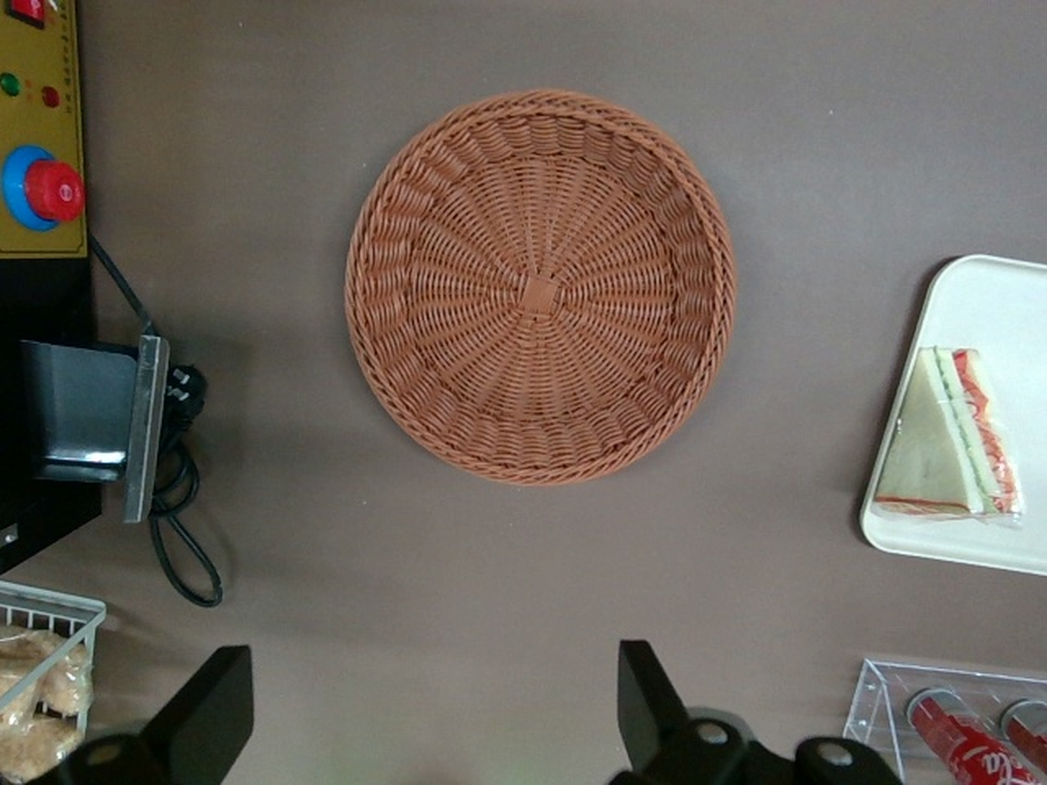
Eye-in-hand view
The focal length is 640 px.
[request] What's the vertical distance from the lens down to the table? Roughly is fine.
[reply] The camera is at 54 cm.
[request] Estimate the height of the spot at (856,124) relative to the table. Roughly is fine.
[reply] Its height is 0 cm.
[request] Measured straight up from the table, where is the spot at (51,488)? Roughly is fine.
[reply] It's 6 cm up.
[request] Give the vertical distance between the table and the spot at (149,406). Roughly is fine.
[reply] It's 8 cm up.
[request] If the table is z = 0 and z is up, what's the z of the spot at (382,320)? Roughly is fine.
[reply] Its height is 4 cm.
